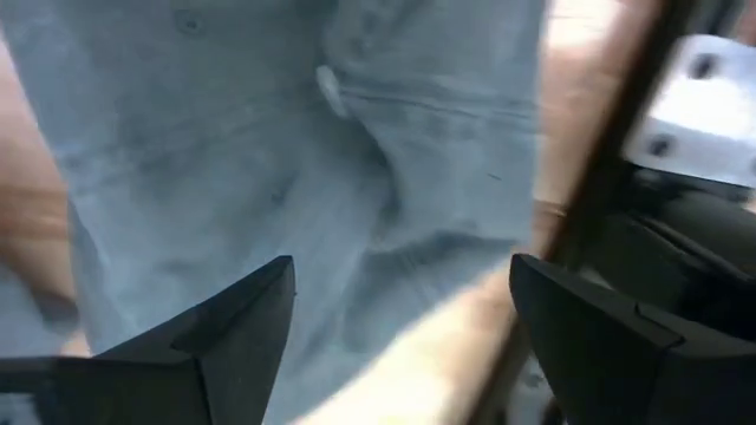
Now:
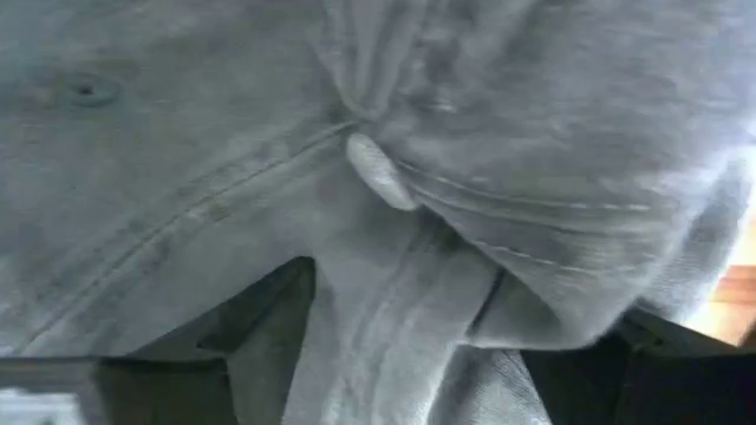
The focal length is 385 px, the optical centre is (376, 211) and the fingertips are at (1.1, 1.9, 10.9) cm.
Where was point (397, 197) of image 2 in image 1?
[336, 104]
